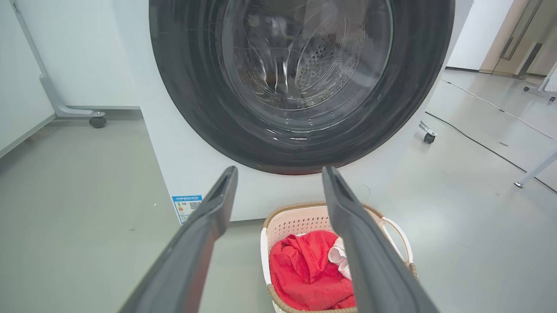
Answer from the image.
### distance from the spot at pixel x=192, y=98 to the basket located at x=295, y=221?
about 33.6 centimetres

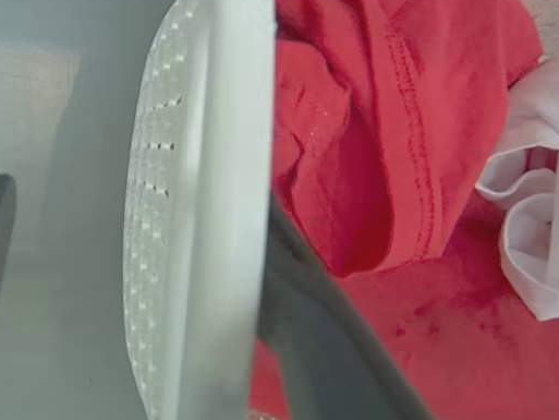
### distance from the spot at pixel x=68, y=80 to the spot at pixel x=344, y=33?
about 10.0 centimetres

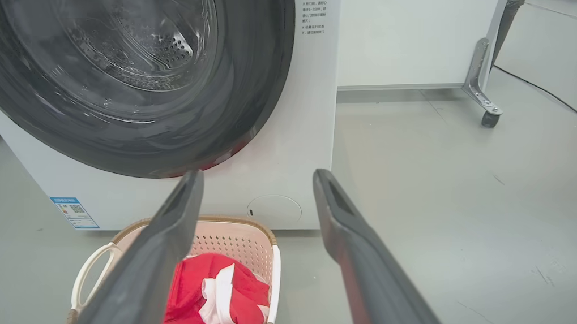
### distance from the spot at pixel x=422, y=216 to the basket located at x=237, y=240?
about 40.1 centimetres

